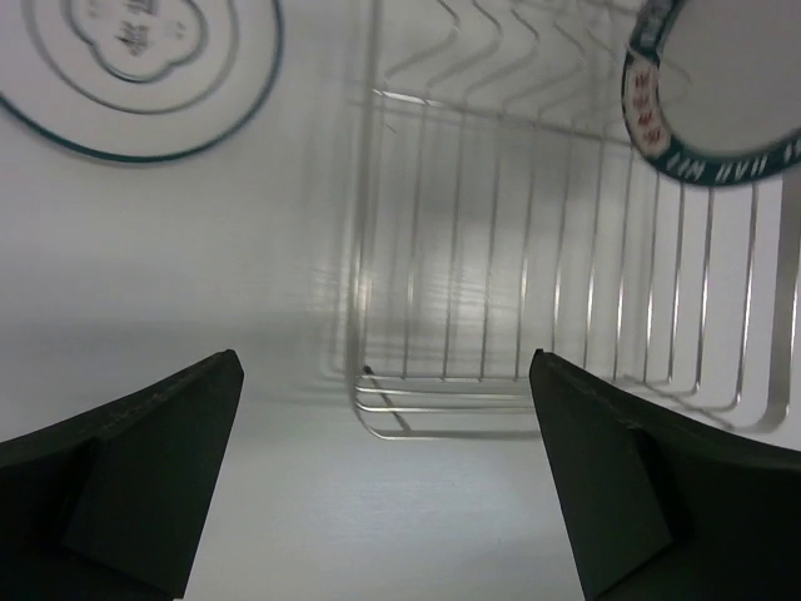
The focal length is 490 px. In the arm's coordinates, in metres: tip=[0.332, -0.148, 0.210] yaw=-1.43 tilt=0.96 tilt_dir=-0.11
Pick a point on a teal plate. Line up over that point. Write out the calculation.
Teal plate: pixel (720, 88)
Where the gripper would land: (299, 341)
Offset right in the image ~ 0.272 m
Offset up in the image ~ 0.171 m
Image right, in the arm's axes = (cos(yaw), sin(yaw)) = (cos(-1.43), sin(-1.43)) = (0.140, -0.990)
Image up, in the arm's axes = (-sin(yaw), cos(yaw)) = (0.990, 0.140)
Move = offset right * image right + offset up * image up = 0.272 * (0.140, -0.990) + 0.171 * (0.990, 0.140) = (0.207, -0.245) m
Target = tip + move = (0.332, -0.148) + (0.207, -0.245) = (0.539, -0.393) m
Length of the move = sqrt(0.207**2 + (-0.245)**2) = 0.321 m
Lined up before the move (within 0.02 m)? 0.321 >= 0.02, so no
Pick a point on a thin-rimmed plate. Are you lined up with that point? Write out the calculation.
Thin-rimmed plate: pixel (139, 75)
Where the gripper would land: (299, 341)
Offset right in the image ~ -0.100 m
Offset up in the image ~ 0.170 m
Image right, in the arm's axes = (cos(yaw), sin(yaw)) = (cos(-1.43), sin(-1.43)) = (0.140, -0.990)
Image up, in the arm's axes = (-sin(yaw), cos(yaw)) = (0.990, 0.140)
Move = offset right * image right + offset up * image up = -0.100 * (0.140, -0.990) + 0.170 * (0.990, 0.140) = (0.154, 0.123) m
Target = tip + move = (0.332, -0.148) + (0.154, 0.123) = (0.486, -0.025) m
Length of the move = sqrt(0.154**2 + 0.123**2) = 0.197 m
Lined up (within 0.02 m)? 0.197 >= 0.02, so no
